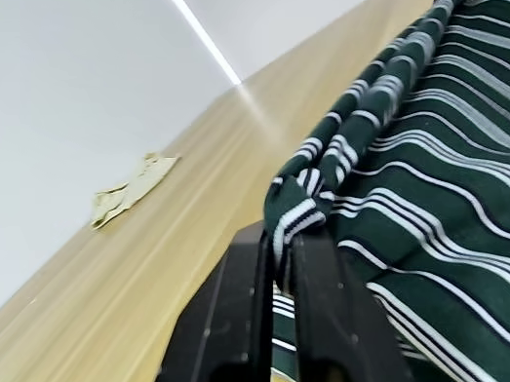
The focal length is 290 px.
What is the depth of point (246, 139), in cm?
49.5
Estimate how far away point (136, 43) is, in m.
0.793
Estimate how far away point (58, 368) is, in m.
0.271
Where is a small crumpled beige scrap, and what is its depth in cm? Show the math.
Pixel: (134, 190)
Opposite edges: (91, 219), (169, 157)
Apparent span = sqrt((169 - 91)^2 + (219 - 157)^2) = 100 px
True span: about 21.9 cm
Depth = focal length * true span / apparent span = 290 * 21.9 / 100 = 63.5 cm
